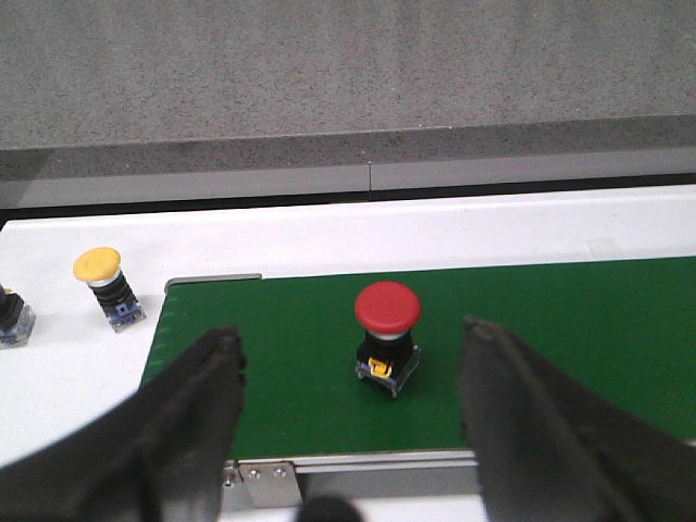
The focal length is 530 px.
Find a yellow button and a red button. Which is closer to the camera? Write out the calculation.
Yellow button: pixel (98, 265), depth ≈ 44.5 cm
Red button: pixel (387, 307), depth ≈ 33.2 cm
Depths: 33.2 < 44.5
Closer to the camera: red button
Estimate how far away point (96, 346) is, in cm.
47.6
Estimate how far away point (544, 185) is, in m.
0.59
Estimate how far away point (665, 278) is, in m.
0.41
